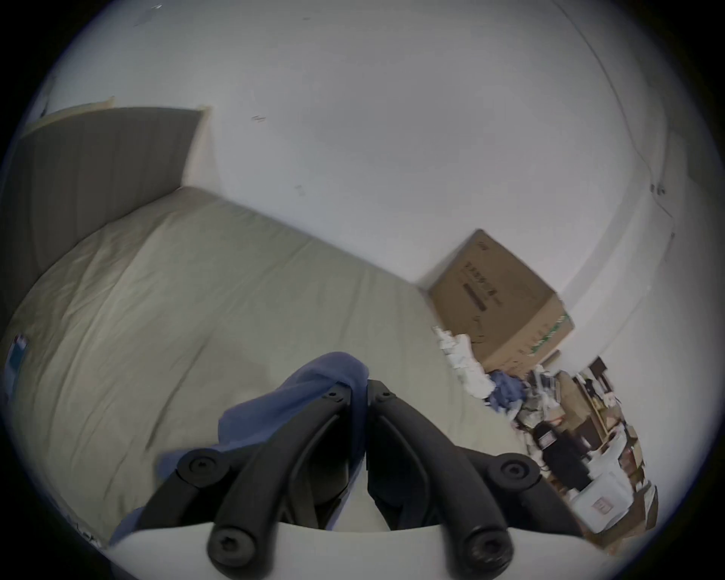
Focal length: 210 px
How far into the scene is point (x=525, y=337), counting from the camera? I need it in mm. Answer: 721 millimetres
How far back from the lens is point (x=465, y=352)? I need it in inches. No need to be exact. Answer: 33 inches
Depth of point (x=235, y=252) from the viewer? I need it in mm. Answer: 602 millimetres
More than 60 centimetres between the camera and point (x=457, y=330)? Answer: yes
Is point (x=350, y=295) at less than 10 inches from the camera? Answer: no
